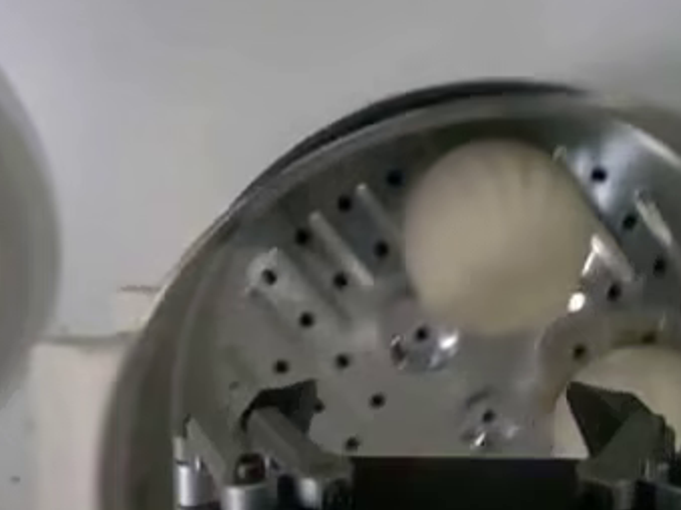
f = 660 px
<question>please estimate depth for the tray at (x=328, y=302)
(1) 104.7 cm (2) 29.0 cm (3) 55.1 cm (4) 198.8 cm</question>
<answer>(2) 29.0 cm</answer>
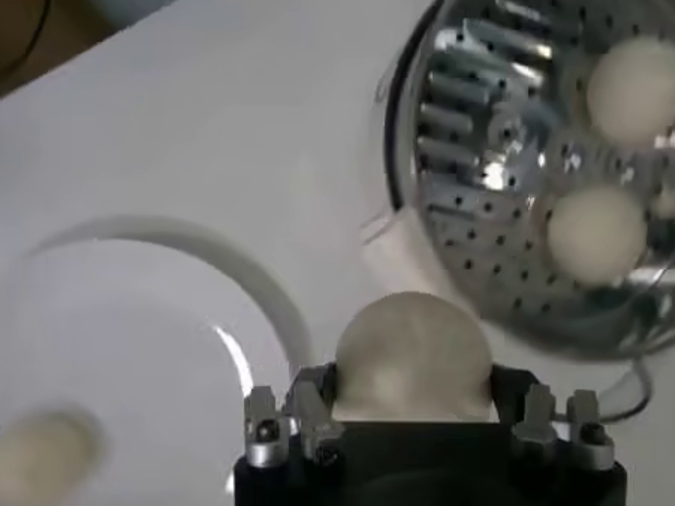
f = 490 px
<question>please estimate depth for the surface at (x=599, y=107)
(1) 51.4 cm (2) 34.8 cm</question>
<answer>(2) 34.8 cm</answer>
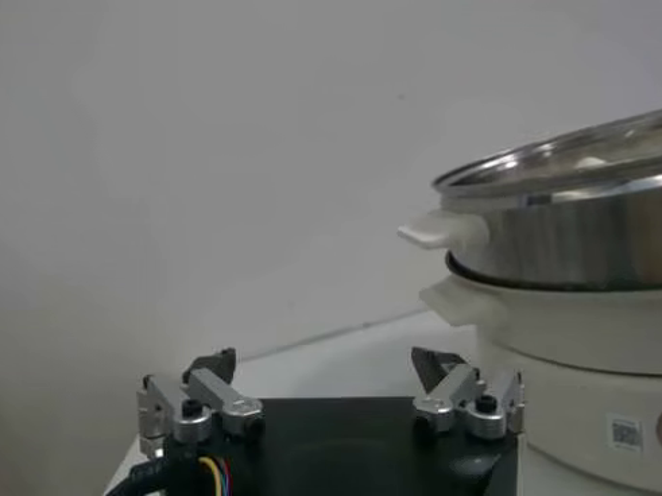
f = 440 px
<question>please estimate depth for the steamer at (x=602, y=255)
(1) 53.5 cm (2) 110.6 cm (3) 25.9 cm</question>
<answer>(3) 25.9 cm</answer>
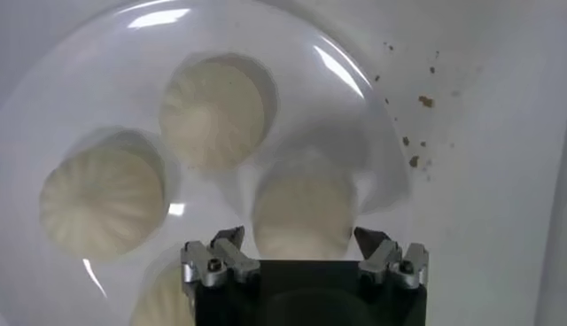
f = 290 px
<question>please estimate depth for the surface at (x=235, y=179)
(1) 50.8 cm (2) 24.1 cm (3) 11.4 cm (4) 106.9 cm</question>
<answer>(2) 24.1 cm</answer>
